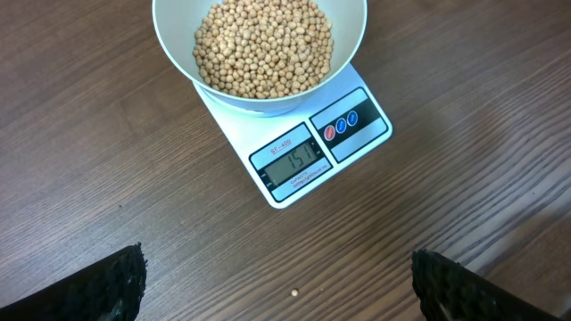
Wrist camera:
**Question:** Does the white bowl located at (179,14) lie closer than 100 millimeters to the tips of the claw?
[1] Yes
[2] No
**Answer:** 2

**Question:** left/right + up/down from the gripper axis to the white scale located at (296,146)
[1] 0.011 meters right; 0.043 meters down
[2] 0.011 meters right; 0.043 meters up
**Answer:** 1

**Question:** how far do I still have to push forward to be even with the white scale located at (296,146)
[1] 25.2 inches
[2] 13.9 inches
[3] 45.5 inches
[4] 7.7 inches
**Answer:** 4

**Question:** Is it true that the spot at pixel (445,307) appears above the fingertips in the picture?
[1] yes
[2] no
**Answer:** 2

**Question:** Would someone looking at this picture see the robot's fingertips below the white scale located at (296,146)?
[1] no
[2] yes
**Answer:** 2

